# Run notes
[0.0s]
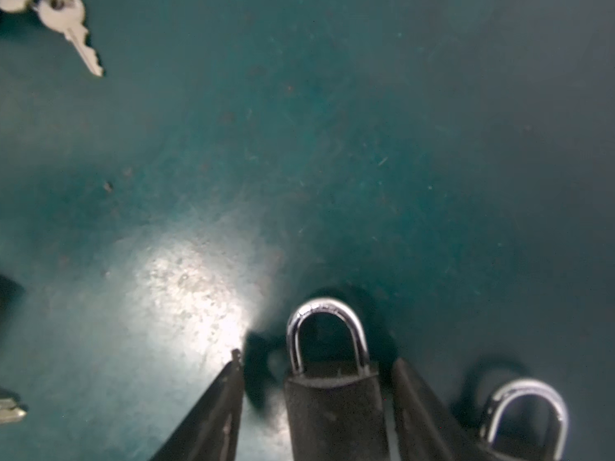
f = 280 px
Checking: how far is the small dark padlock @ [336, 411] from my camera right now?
3.5 in
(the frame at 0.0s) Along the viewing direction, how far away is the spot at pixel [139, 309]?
4.1 in
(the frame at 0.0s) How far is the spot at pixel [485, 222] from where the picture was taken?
3.7 in
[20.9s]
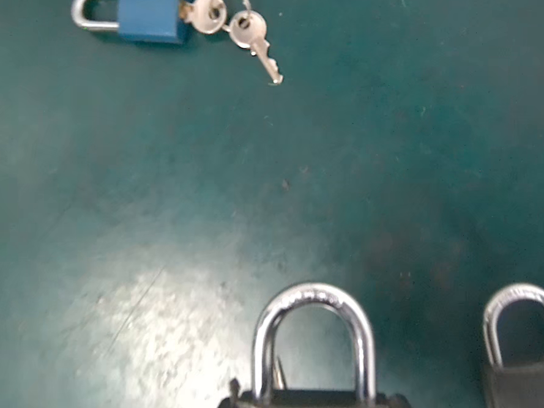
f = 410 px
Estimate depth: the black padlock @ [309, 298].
3.6 in
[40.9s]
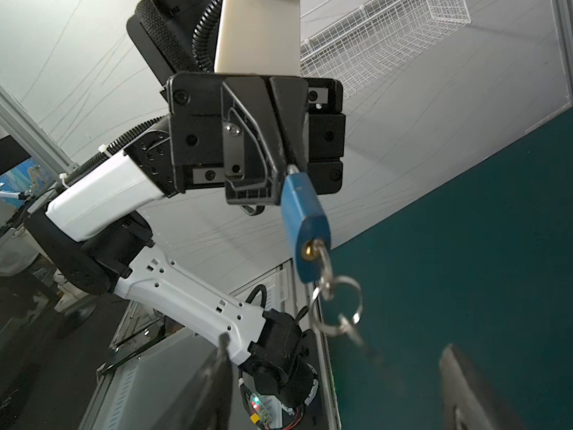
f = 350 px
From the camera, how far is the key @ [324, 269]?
4.5 in
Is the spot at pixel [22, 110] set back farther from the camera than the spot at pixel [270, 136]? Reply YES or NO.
YES
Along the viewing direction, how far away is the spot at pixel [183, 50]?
9.7 in
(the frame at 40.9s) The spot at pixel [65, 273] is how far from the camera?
18.3 in
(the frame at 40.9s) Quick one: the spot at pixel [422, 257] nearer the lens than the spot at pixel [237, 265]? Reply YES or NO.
YES
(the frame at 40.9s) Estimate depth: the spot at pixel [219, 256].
34.7 in
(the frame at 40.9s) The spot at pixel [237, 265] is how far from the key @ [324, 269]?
31.5 in
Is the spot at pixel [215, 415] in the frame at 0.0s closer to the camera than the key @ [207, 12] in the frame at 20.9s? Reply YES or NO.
YES
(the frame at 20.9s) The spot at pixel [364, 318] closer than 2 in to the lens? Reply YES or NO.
NO
